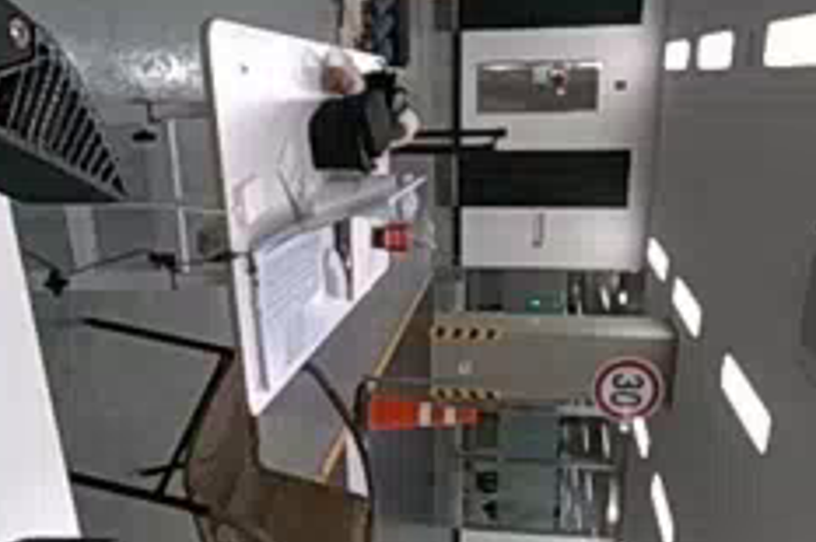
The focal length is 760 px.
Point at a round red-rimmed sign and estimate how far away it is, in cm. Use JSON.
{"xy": [628, 379], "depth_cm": 501.5}
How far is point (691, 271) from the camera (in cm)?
752.2
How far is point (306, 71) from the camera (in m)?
1.452
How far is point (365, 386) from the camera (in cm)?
531.5
